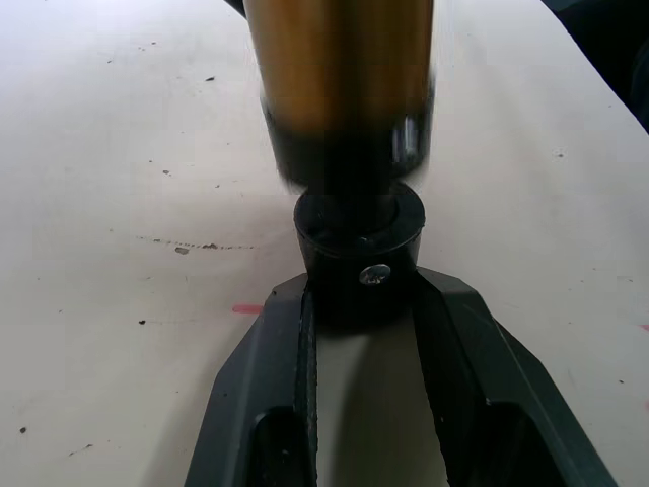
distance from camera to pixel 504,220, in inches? Pixel 504,220 sits about 5 inches away.
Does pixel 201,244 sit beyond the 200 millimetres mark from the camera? no
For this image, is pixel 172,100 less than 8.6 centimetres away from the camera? no
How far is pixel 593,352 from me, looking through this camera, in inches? About 4 inches.
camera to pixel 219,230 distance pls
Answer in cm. The depth is 12 centimetres.
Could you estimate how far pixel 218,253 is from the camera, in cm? About 11 centimetres from the camera.
